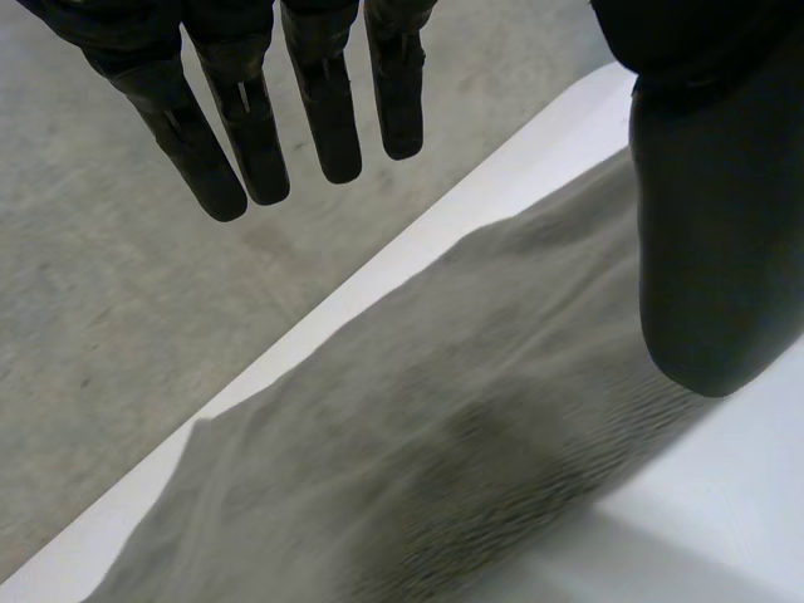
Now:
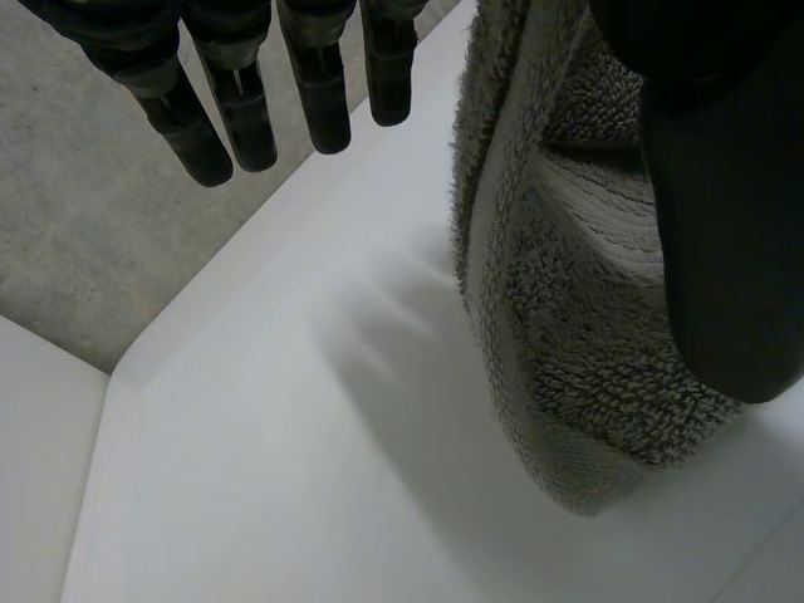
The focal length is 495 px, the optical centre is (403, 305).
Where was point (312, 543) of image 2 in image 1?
out of view
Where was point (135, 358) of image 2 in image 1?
out of view
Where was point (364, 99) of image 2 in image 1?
[209, 400]
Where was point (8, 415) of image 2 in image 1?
out of view
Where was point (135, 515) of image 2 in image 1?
out of view
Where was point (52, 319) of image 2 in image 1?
out of view
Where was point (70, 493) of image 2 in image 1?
out of view
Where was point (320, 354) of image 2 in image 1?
out of view
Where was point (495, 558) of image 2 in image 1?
out of view
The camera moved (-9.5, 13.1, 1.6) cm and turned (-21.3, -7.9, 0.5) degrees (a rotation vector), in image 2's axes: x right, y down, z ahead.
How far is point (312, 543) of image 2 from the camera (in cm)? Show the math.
Same point in image 1: out of view, so can't triangulate
Estimated depth ≈ 18.9 cm
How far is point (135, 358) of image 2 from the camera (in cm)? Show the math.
Same point in image 1: out of view, so can't triangulate
Estimated depth ≈ 51.0 cm
